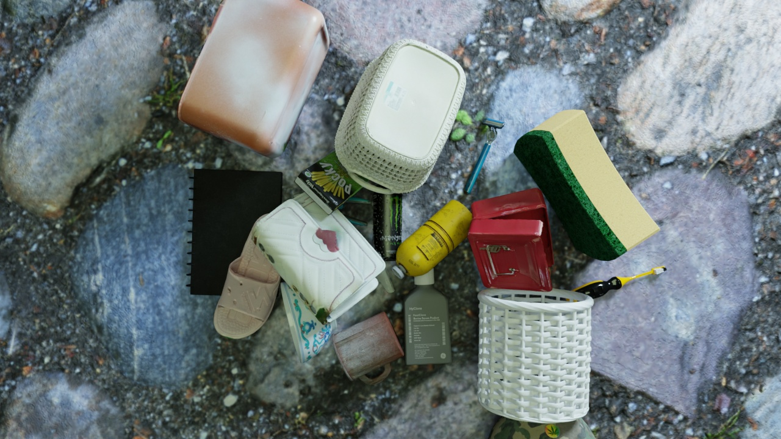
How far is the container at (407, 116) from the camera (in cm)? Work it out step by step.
Edge pixels: (435, 47), (366, 188)
True span parallel to the image plane ≈ 26.4 cm
Span in pixels = sqrt((435 - 366)^2 + (188 - 47)^2) = 157 px
Focal length ≈ 560 px
Distance from the camera = focal length * true span / span in pixels = 560 * 26.4 / 157 = 94.2 cm
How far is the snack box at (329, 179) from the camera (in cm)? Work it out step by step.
Edge pixels: (312, 164), (343, 204)
True span parallel to the image plane ≈ 8.7 cm
Span in pixels = sqrt((343 - 312)^2 + (204 - 164)^2) = 51 px
Distance from the camera = focal length * true span / span in pixels = 560 * 8.7 / 51 = 95.5 cm
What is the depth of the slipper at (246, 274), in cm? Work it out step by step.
Edge pixels: (255, 224), (219, 334)
True span parallel to the image plane ≈ 20.7 cm
Span in pixels = sqrt((255 - 219)^2 + (334 - 224)^2) = 116 px
Distance from the camera = focal length * true span / span in pixels = 560 * 20.7 / 116 = 99.9 cm
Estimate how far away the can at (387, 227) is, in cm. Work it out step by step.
Edge pixels: (387, 195), (387, 261)
True span parallel to the image plane ≈ 12.0 cm
Span in pixels = 261 - 195 = 66 px
Distance from the camera = focal length * true span / span in pixels = 560 * 12.0 / 66 = 101.8 cm
